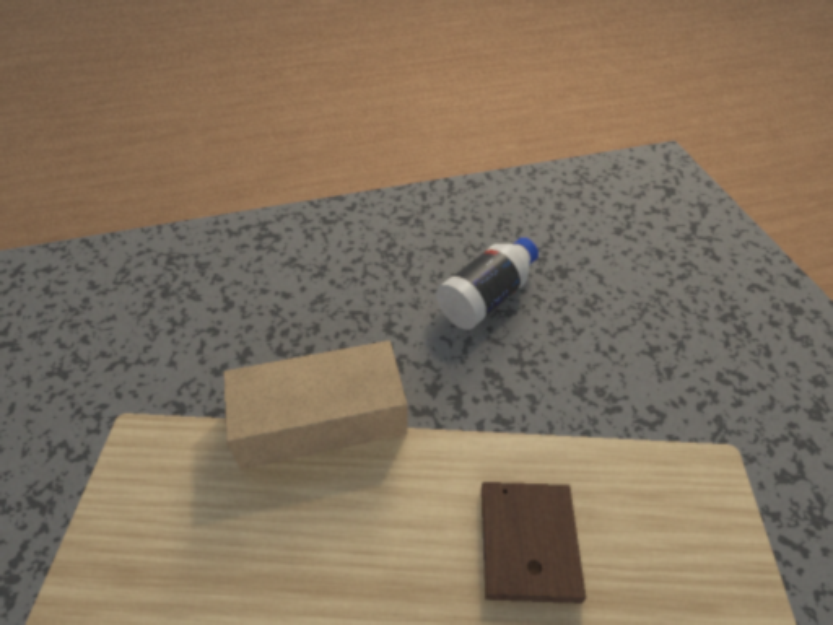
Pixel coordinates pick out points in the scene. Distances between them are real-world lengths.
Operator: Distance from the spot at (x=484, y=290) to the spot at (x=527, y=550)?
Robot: 245 mm
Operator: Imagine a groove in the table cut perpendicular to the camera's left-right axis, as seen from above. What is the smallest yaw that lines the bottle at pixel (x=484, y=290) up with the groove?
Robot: 44 degrees
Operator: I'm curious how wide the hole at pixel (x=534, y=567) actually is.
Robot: 11 mm
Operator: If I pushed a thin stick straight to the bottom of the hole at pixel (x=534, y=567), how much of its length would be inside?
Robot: 5 mm
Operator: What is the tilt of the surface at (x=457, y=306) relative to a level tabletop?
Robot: 90 degrees
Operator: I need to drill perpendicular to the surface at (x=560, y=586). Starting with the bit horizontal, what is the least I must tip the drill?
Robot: 90 degrees
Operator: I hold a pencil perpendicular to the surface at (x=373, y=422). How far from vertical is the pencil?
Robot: 90 degrees
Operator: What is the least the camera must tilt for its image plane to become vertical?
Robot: 49 degrees
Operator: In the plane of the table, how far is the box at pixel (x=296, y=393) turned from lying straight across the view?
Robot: 14 degrees
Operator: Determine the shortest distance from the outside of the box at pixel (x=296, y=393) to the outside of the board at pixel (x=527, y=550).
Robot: 81 mm
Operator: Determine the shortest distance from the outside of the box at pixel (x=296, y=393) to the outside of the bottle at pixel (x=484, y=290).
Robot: 89 mm
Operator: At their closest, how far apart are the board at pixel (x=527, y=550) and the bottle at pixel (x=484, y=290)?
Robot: 163 mm
